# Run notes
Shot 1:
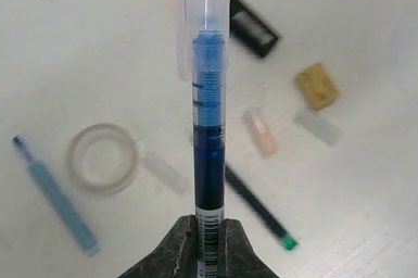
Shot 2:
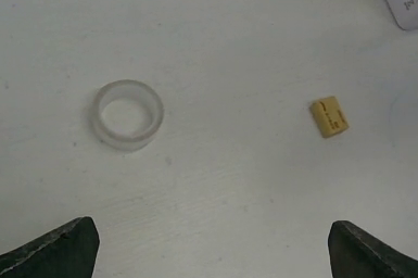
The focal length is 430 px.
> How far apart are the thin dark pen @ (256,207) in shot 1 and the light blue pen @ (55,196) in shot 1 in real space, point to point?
about 15.0cm
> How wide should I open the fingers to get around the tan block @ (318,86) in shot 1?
about 2.5cm
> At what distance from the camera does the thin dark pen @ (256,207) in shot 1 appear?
about 32.9cm
